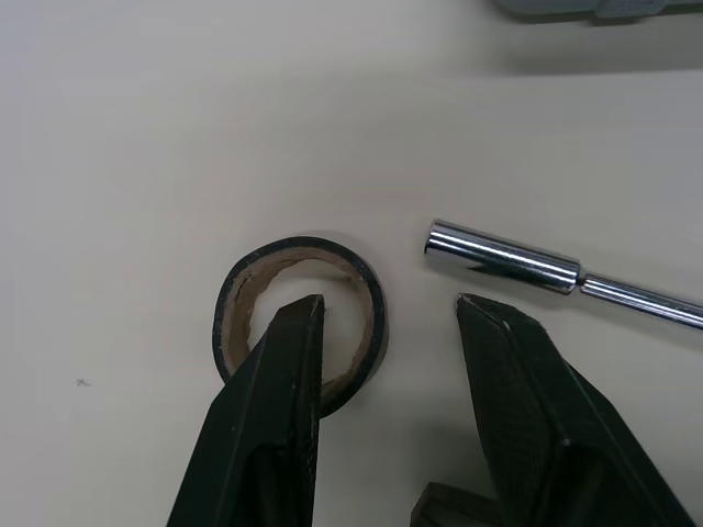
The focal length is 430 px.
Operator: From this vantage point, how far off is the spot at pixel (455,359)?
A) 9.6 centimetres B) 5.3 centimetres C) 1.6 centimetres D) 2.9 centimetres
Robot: A) 9.6 centimetres
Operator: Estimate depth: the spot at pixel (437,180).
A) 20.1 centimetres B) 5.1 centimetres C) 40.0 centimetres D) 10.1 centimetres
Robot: D) 10.1 centimetres
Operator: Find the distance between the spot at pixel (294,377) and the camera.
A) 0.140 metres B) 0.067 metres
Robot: B) 0.067 metres
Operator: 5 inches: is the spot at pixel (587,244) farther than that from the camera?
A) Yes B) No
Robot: B) No
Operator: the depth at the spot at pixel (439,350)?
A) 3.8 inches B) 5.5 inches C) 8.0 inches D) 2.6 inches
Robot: A) 3.8 inches
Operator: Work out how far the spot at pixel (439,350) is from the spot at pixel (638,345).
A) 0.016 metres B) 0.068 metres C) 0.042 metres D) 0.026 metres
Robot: C) 0.042 metres
